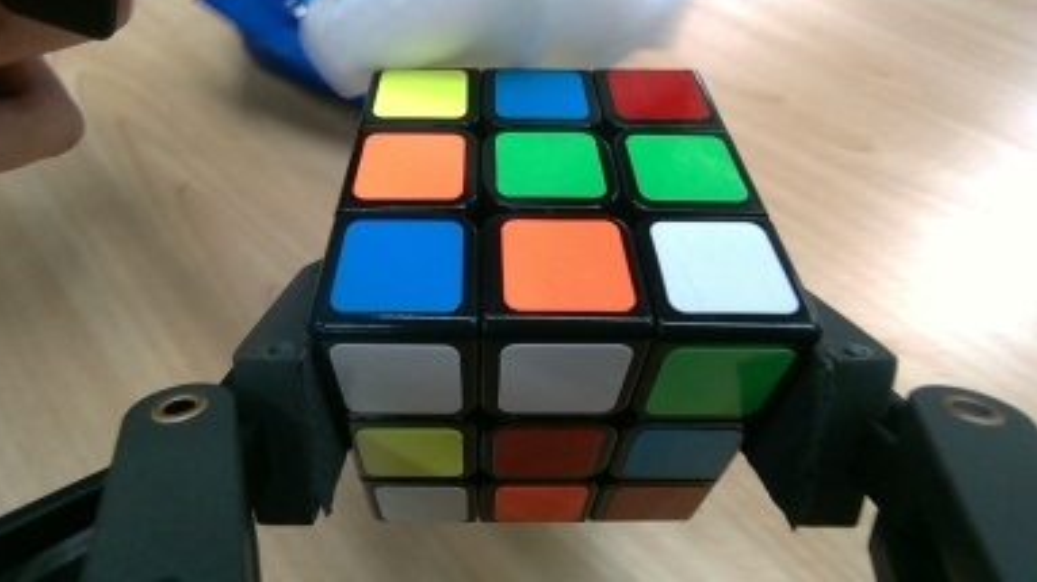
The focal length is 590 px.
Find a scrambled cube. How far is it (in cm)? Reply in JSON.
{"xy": [550, 258], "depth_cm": 7.4}
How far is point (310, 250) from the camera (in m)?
0.194
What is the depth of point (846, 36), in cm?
30.6
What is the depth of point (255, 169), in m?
0.217
